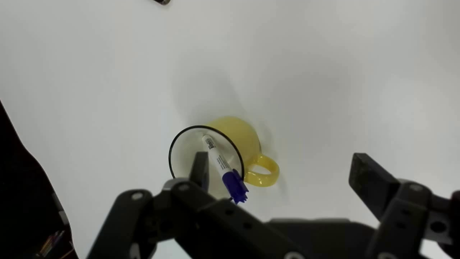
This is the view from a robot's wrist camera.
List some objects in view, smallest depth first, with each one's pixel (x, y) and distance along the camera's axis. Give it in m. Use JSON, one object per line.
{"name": "blue marker", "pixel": [231, 178], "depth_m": 0.288}
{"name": "yellow mug", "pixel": [235, 139], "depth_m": 0.300}

